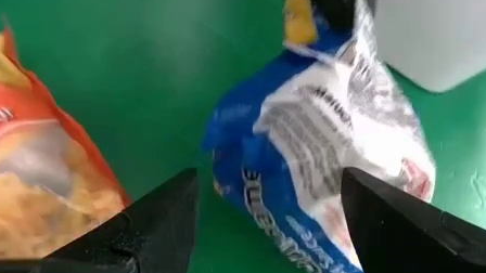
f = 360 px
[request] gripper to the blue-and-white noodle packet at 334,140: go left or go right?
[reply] Right.
